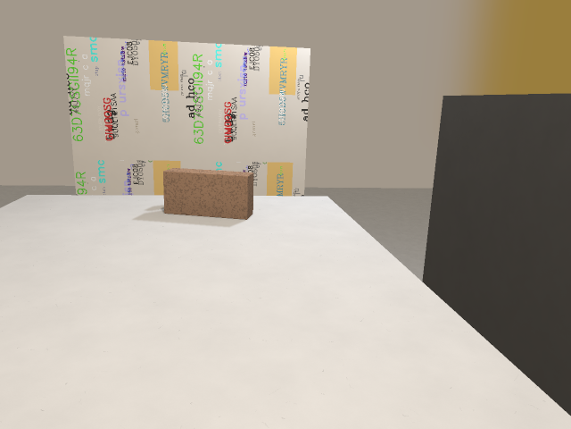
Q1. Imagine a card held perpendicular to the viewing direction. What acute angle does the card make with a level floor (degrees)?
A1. 76

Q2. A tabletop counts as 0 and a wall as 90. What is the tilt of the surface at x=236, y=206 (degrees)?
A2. 90

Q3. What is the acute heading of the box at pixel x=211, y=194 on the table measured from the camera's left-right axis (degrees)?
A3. 10

